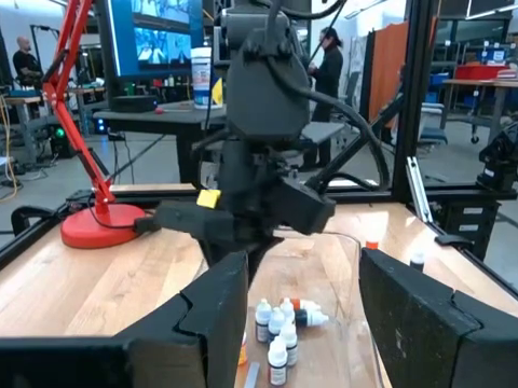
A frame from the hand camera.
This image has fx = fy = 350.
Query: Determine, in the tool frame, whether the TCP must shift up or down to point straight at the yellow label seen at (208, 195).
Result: down
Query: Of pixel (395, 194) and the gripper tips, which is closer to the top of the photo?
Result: pixel (395, 194)
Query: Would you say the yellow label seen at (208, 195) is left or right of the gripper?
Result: left
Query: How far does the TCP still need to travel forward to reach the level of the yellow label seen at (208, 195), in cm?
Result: 21
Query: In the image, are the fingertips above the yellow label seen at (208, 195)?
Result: no
